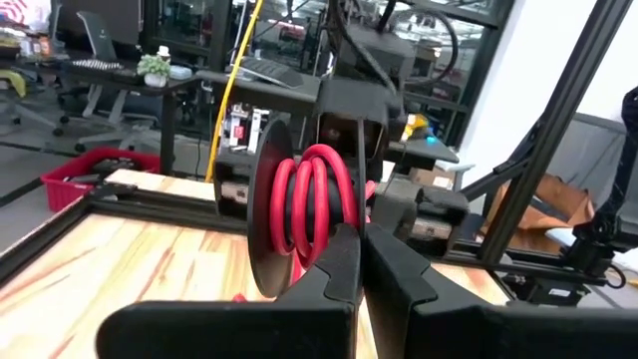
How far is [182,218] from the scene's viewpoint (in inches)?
21.52

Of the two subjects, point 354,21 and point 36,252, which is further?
point 36,252

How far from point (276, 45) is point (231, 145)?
1130mm

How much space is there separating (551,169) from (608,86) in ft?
6.32

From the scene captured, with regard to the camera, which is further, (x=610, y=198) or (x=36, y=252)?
(x=610, y=198)

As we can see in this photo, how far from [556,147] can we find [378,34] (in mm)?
453

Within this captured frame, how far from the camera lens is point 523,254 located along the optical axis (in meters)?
0.69

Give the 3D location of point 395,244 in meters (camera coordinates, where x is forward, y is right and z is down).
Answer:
(0.084, 0.019, 0.016)

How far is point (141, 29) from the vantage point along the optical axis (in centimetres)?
281.3

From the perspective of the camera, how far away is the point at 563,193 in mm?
1205

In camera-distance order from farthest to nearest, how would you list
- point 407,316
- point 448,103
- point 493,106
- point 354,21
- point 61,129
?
point 448,103
point 493,106
point 61,129
point 354,21
point 407,316

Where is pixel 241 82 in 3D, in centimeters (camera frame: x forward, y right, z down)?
(88.6, -22.1, -27.6)

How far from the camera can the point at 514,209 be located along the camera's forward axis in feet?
1.91

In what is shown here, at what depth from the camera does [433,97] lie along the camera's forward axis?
140.21 inches

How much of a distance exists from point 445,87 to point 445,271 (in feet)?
10.98

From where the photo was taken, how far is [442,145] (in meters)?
1.05

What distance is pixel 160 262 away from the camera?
458mm
